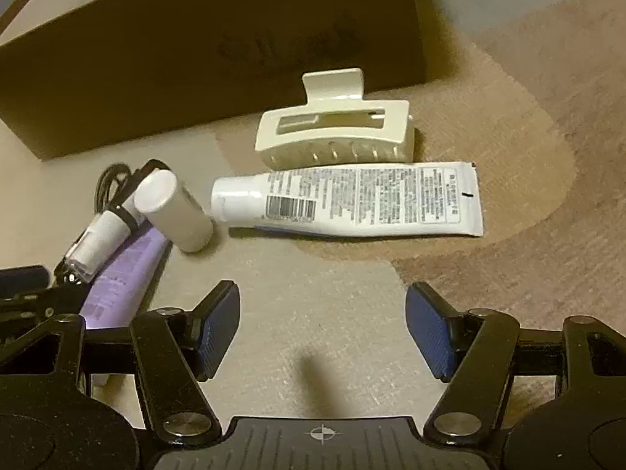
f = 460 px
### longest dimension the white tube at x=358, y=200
Measured along its longest side, the white tube at x=358, y=200 is about 14.0 cm.

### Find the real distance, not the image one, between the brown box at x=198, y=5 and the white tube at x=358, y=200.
The direct distance between the brown box at x=198, y=5 and the white tube at x=358, y=200 works out to 14.1 cm.

